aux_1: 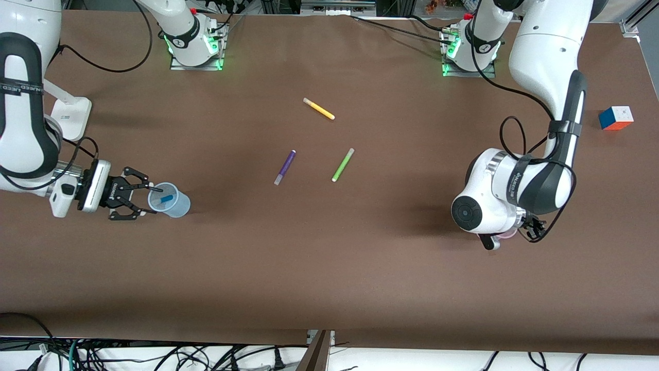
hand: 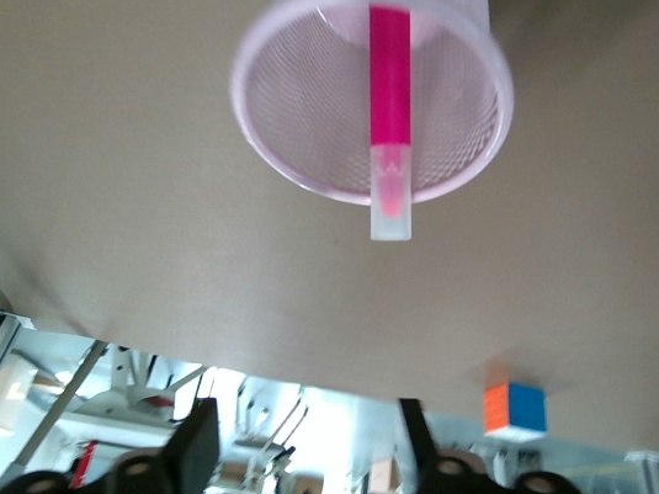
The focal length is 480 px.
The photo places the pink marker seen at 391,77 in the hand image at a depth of 6.6 inches.
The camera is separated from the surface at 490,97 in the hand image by 6.2 inches.
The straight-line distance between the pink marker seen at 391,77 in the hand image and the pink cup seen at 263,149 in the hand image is 2.0 inches.
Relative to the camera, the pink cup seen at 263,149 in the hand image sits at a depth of 6.4 inches.
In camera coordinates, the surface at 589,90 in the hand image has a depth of 9.2 inches.
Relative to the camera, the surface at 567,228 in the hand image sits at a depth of 13.1 inches.
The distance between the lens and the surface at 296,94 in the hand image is 7.0 inches.
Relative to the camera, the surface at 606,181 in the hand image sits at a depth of 11.3 inches.
